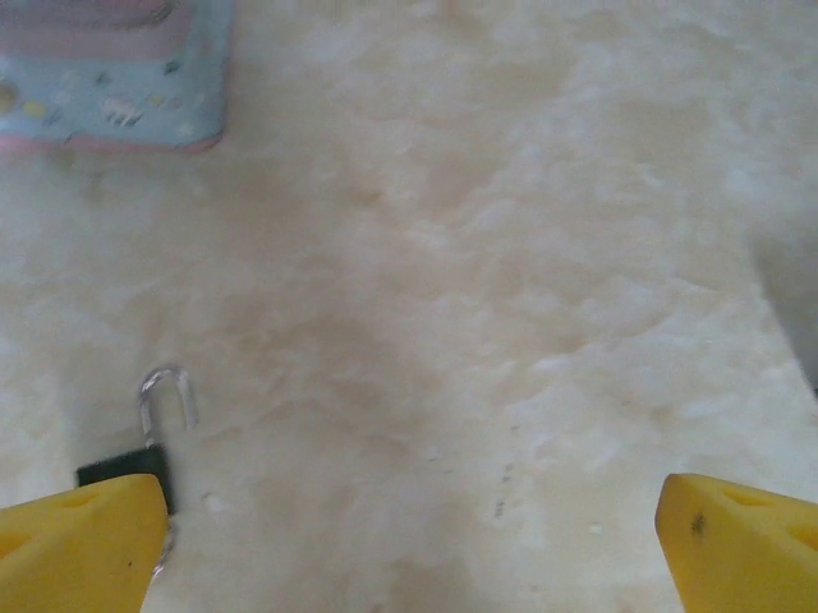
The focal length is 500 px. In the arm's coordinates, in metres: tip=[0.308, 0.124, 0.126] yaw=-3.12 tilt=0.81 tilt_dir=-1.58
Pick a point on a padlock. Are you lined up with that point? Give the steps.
Padlock: at (148, 460)
Spot straight below the gripper: (402, 500)
Error right in the image ≈ -0.100 m
Error up in the image ≈ 0.015 m
Image right, in the arm's axes = (cos(yaw), sin(yaw)) = (cos(-3.12), sin(-3.12)) = (-1.000, -0.022)
Image up, in the arm's axes = (-sin(yaw), cos(yaw)) = (0.022, -1.000)
Move = error right · image right + error up · image up = -0.100 · (-1.000, -0.022) + 0.015 · (0.022, -1.000) = (0.100, -0.013) m
Goal = tip + move = (0.308, 0.124) + (0.100, -0.013) = (0.408, 0.111) m
Distance to move = √(0.100² + (-0.013)²) = 0.101 m
Lined up (within 0.02 m)? 0.101 ≥ 0.02, so no
